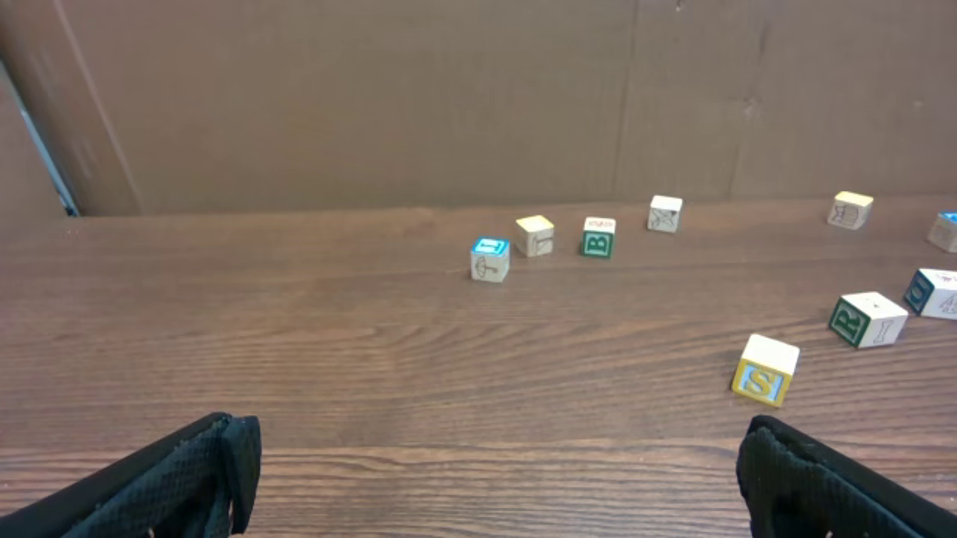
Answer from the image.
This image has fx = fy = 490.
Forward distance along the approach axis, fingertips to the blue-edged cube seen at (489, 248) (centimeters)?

35cm

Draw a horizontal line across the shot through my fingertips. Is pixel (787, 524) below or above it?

below

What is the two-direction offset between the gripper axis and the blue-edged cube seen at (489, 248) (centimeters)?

1cm to the right / 11cm down

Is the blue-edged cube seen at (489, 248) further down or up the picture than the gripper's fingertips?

up

